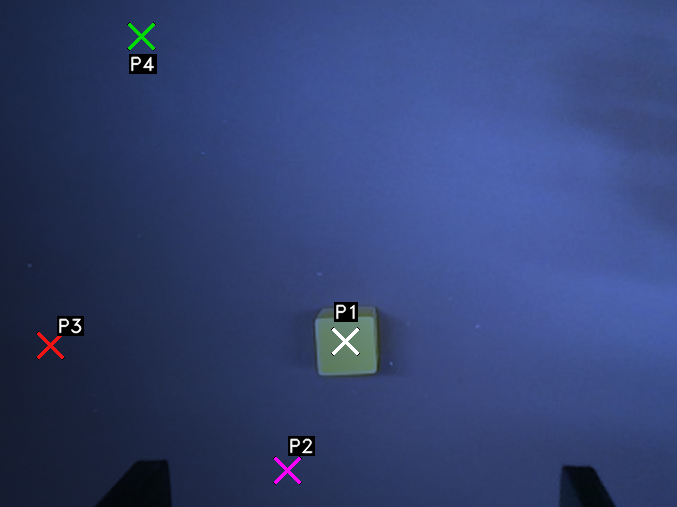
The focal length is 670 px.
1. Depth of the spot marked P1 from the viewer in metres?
0.561 m.
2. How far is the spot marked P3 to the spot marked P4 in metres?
I'd say 0.295 m.
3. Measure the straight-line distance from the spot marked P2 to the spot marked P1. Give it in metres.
Best guess: 0.158 m.
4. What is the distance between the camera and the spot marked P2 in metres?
Estimated at 0.634 m.
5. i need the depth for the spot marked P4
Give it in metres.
About 0.608 m from the camera.
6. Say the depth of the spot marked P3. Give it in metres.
Roughly 0.648 m.
